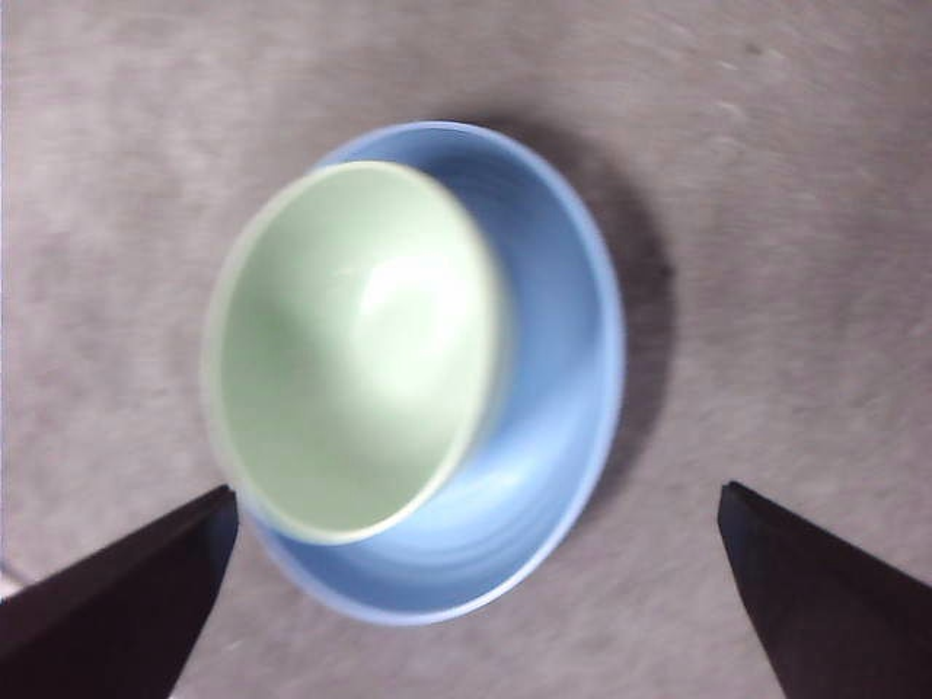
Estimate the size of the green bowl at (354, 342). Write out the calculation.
True size: about 13.7 cm
Edge pixels: (354, 162), (354, 539)
Size in pixels = 539 - 162 = 377 px
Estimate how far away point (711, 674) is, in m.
0.22
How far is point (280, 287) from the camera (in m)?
0.29
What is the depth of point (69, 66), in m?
0.48
